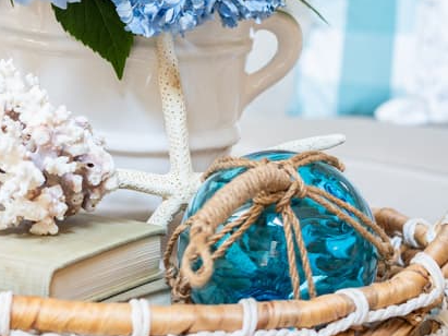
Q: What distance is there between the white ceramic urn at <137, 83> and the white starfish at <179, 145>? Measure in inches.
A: 2.3 inches.
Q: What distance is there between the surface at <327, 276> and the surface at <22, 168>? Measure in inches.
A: 9.0 inches.
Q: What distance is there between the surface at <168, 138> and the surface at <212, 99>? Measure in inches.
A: 2.5 inches.
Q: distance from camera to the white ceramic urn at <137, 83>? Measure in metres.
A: 1.399 metres.
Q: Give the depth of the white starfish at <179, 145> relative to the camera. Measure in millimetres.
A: 1385 millimetres.
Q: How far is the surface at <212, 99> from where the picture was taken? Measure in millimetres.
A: 1433 millimetres.
